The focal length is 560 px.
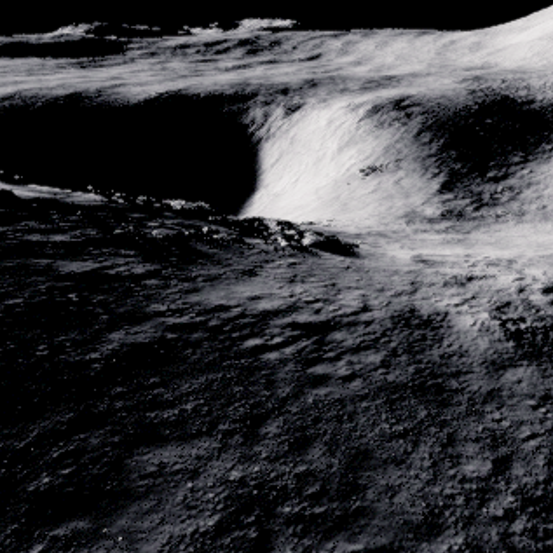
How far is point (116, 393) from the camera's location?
12.5 metres

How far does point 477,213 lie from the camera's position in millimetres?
50627

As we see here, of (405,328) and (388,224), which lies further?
(388,224)

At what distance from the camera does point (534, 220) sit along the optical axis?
48.0 meters

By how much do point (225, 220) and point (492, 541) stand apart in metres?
19.0

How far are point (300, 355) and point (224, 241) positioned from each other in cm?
954

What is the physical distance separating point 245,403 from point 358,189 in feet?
174

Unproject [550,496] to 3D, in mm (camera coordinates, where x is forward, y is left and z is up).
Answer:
(11182, -5324, -4169)

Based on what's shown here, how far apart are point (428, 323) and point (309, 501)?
860 centimetres

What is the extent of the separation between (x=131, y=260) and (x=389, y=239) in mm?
20619

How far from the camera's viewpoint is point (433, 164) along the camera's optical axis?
63.8m

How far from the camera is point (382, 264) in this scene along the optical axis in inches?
951

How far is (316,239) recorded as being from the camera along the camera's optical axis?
84.5 feet

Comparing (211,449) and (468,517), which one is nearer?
(468,517)

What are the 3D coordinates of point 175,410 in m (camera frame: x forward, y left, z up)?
(12.27, 2.00, -2.63)

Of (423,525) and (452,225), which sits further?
(452,225)

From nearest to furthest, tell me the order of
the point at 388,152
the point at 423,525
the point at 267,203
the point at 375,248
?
the point at 423,525
the point at 375,248
the point at 388,152
the point at 267,203

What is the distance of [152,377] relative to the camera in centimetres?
1314

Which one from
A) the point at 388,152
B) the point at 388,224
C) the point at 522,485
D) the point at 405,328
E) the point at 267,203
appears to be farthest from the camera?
the point at 267,203

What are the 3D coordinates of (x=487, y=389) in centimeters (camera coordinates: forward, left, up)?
(1428, -535, -279)

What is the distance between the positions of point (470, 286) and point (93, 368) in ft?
48.3

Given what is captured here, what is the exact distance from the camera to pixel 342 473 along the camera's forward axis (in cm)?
1121

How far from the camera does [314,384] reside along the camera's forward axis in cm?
1365
